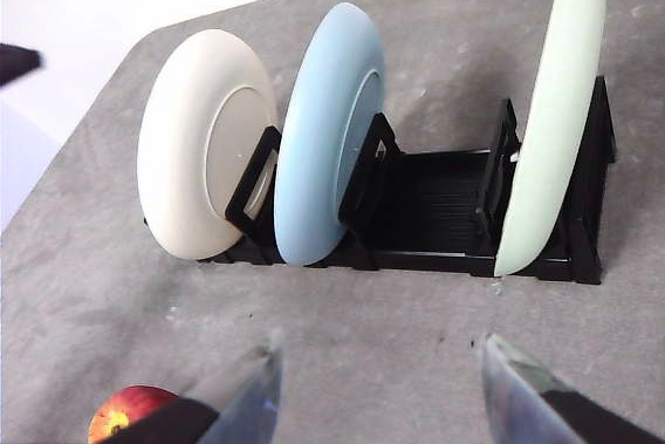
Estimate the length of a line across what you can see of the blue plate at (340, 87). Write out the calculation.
True size: about 18.0 cm
Edge pixels: (288, 263), (362, 12)
Size in the image = sqrt((362 - 288)^2 + (263 - 12)^2) = 262 px
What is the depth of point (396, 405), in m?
0.378
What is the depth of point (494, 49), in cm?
53.7
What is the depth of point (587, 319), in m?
0.353
